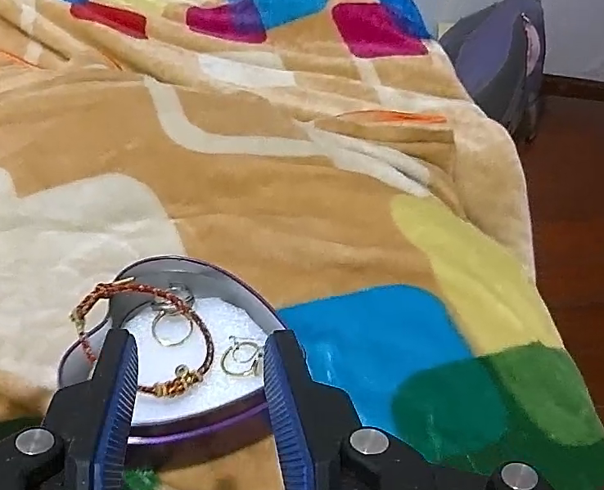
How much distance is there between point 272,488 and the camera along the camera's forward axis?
186 mm

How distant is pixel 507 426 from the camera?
21.6 centimetres

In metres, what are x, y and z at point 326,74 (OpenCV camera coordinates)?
(0.034, -0.204, 0.588)

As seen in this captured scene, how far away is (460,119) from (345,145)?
165 millimetres

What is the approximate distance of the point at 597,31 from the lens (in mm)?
1416

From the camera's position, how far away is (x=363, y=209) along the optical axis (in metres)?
0.315

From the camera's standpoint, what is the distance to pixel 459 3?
135.9cm

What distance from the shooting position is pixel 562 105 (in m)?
1.560

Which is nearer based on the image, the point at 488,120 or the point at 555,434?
the point at 555,434

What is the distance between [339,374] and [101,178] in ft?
0.648

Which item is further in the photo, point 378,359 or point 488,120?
point 488,120

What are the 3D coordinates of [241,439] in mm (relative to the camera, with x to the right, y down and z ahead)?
(-22, 80, 197)

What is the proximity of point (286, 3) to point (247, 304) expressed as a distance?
1.823 feet

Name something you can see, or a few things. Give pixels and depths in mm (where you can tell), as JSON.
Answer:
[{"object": "red braided bracelet", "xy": [128, 299]}, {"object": "purple heart-shaped tin", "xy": [202, 430], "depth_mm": 179}, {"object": "patterned blanket", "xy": [128, 140], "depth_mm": 328}]

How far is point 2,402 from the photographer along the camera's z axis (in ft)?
0.651

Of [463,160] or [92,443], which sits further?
[463,160]

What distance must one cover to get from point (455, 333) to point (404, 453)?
181 mm

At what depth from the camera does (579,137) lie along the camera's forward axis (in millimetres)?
1437
